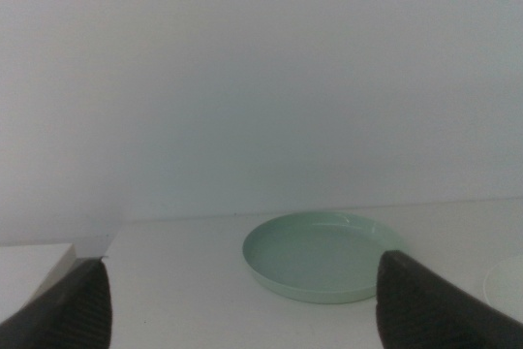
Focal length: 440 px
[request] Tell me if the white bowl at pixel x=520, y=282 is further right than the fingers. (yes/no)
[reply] yes
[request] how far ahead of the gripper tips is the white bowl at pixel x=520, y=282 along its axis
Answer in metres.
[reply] 0.259 metres
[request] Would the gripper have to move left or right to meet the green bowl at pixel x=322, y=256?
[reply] right
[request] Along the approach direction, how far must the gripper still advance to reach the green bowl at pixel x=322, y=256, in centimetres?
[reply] 34.1 centimetres
